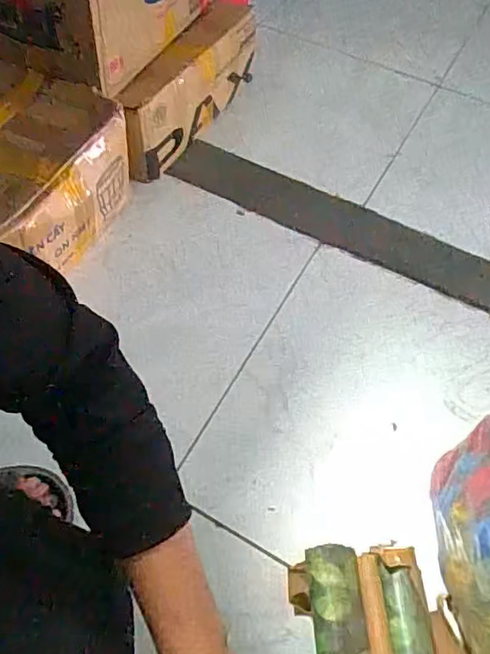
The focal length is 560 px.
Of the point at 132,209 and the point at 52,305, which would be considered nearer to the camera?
the point at 52,305

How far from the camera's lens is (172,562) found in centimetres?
36.3

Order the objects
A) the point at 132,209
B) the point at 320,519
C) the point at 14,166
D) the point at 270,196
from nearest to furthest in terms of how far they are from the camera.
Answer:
the point at 320,519, the point at 14,166, the point at 132,209, the point at 270,196

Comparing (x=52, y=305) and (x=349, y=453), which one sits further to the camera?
(x=349, y=453)

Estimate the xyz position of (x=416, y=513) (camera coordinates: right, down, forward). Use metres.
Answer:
(0.215, 0.230, 0.723)

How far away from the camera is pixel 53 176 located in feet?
2.613

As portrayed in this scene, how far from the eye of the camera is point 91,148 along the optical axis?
825 millimetres

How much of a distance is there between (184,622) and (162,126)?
82.5 cm

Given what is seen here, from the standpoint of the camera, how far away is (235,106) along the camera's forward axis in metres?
1.279

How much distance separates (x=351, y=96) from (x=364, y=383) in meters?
0.996

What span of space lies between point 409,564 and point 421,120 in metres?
1.002

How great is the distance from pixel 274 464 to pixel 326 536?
0.363 ft

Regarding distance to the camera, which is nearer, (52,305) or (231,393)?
(52,305)

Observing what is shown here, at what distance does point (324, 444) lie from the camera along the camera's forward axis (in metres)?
0.784

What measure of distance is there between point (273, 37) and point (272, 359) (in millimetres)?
966

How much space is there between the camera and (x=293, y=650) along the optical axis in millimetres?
651

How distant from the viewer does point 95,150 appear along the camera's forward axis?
2.753ft

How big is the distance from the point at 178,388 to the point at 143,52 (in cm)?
63.5

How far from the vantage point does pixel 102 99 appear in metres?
0.860

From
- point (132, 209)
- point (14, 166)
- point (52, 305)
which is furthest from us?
point (132, 209)

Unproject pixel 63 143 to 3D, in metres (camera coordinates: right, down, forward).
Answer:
(-0.274, -0.277, 0.815)

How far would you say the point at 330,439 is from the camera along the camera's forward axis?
0.790 m

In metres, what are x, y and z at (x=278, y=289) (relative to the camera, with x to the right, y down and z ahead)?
(0.055, -0.064, 0.925)
